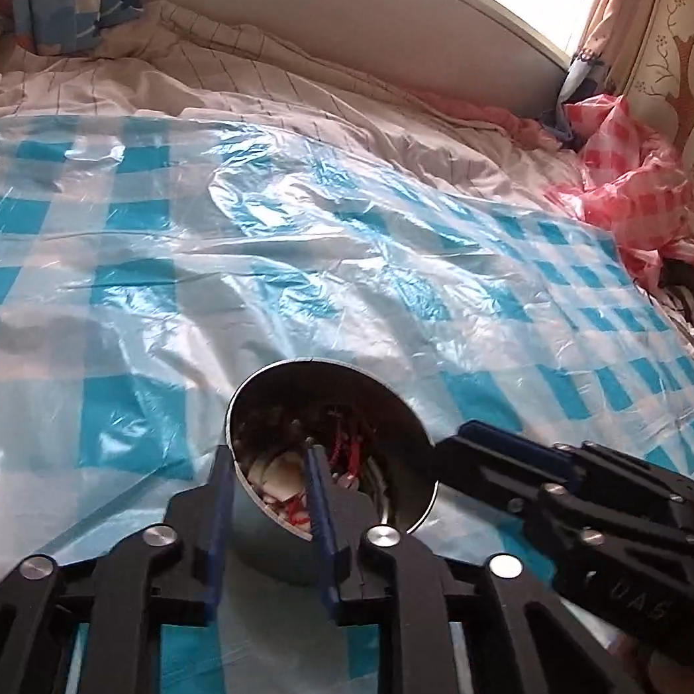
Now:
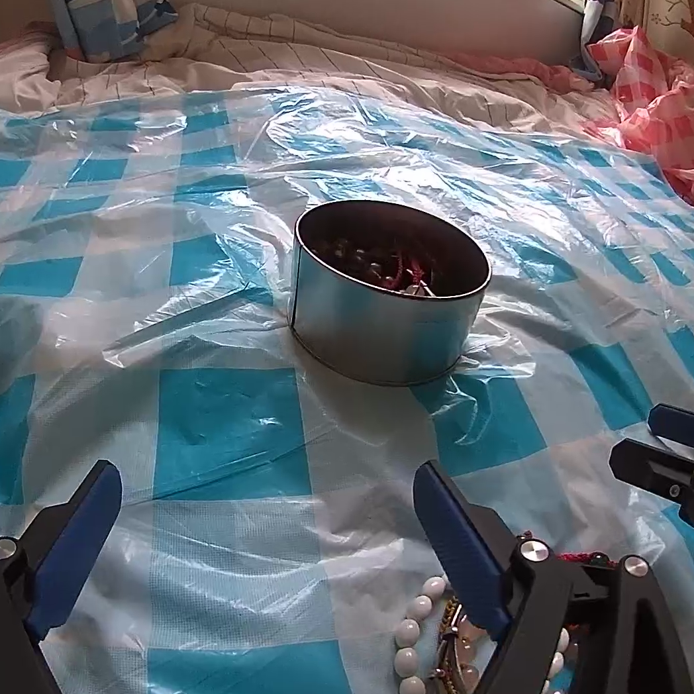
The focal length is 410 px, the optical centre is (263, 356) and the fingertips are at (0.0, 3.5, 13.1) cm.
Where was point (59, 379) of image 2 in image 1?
out of view
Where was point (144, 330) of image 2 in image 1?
[53, 540]
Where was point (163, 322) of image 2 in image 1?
[73, 528]
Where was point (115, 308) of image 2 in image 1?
[20, 493]
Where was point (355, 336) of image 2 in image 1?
[274, 558]
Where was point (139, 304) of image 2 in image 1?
[46, 493]
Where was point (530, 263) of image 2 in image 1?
[474, 411]
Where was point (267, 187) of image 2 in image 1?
[199, 287]
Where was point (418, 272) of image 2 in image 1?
[356, 439]
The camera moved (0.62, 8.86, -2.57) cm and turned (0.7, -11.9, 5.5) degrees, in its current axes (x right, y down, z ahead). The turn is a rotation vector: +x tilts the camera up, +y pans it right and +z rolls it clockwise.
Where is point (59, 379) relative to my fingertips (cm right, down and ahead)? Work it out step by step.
In image 1: out of view, so can't triangulate
Depth by eye ≈ 14.7 cm
Right of the camera ≈ -8.0 cm
Down from the camera ≈ 0.9 cm
Offset = (right, down, depth) - fingertips = (-8.0, 0.9, 14.7) - (0.0, 3.5, 13.1) = (-8.0, -2.6, 1.6) cm
Would closing now pinch that exact spot? no
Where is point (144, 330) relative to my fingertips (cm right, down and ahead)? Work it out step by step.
In image 1: (53, 540)
Lens distortion: too large to triangulate
Depth by eye ≈ 17.0 cm
Right of the camera ≈ -5.1 cm
Down from the camera ≈ -1.1 cm
Offset = (right, down, depth) - fingertips = (-5.1, -1.1, 17.0) - (0.0, 3.5, 13.1) = (-5.1, -4.6, 3.9) cm
Would closing now pinch that exact spot? no
